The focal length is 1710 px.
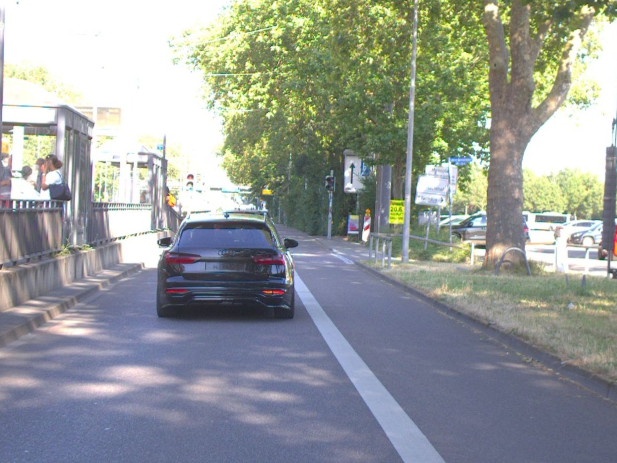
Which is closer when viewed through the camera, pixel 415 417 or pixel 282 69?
pixel 415 417

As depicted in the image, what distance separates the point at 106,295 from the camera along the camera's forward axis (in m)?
28.0

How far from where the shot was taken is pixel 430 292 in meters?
29.4

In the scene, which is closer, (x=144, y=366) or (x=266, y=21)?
(x=144, y=366)

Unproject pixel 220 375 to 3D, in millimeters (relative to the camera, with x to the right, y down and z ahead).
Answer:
(-782, 1269, 15134)

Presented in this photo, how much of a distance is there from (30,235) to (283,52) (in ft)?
181

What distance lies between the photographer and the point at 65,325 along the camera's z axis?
20994 millimetres

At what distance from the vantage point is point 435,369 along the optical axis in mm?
16237

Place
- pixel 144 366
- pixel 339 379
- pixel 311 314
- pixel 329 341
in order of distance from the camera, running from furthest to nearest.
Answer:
pixel 311 314
pixel 329 341
pixel 144 366
pixel 339 379

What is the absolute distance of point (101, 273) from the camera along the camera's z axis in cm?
3297

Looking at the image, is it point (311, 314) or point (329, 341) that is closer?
point (329, 341)

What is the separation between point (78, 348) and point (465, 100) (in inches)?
1777

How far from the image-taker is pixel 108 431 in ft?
37.5

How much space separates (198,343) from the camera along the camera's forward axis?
1869 centimetres

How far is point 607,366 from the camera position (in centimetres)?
1510

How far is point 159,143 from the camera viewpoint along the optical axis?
5485cm

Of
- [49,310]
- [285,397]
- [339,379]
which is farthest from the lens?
[49,310]

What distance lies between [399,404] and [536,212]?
27.0 m

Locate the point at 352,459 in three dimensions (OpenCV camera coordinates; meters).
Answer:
(0.26, 1.35, 10.23)

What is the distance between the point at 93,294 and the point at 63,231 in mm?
1424

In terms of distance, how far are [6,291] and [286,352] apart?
467cm

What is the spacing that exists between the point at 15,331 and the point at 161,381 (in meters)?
4.42

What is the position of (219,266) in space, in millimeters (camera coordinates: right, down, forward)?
(-1145, 442, 22080)
